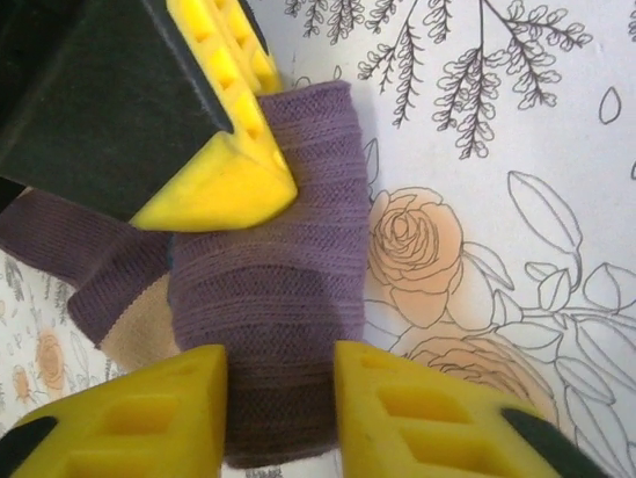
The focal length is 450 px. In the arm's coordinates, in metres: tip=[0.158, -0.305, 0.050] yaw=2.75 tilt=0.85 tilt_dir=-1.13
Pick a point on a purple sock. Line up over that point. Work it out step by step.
Purple sock: pixel (277, 292)
Going straight down, the gripper lands at: (277, 365)
Gap right in the image ≈ 0.000 m
Gap up in the image ≈ 0.015 m
Image right, in the arm's axes = (cos(yaw), sin(yaw)) = (cos(2.75), sin(2.75)) = (-0.924, 0.382)
Image up, in the arm's axes = (-sin(yaw), cos(yaw)) = (-0.382, -0.924)
Move = gap right × image right + gap up × image up = 0.000 × (-0.924, 0.382) + 0.015 × (-0.382, -0.924) = (-0.006, -0.014) m
New position = tip + move = (0.158, -0.305) + (-0.006, -0.014) = (0.152, -0.319) m
Length of the move = √((-0.006)² + (-0.014)²) = 0.015 m
Lined up to begin with (within 0.02 m)? 0.015 < 0.02, so yes
